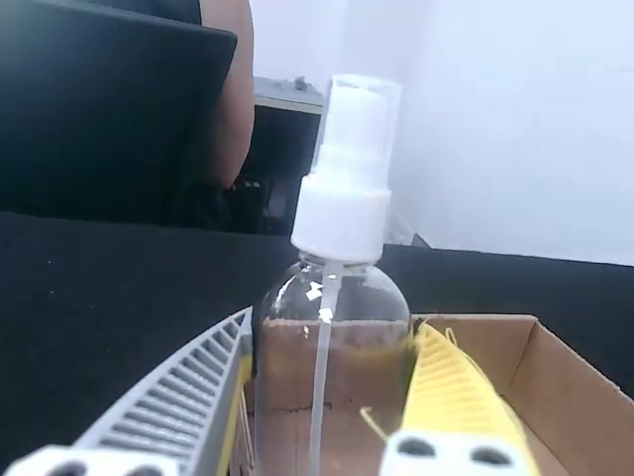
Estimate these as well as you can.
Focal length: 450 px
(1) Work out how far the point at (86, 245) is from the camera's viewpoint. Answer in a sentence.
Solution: It's about 34.3 centimetres away.
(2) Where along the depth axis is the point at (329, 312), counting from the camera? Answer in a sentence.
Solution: The depth is 10.5 centimetres.
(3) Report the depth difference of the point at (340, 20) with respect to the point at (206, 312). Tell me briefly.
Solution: 123.5 centimetres behind.
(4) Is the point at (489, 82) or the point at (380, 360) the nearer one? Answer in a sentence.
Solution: The point at (380, 360) is nearer the lens.
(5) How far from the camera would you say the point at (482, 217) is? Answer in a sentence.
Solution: It's roughly 100.3 centimetres from the lens.
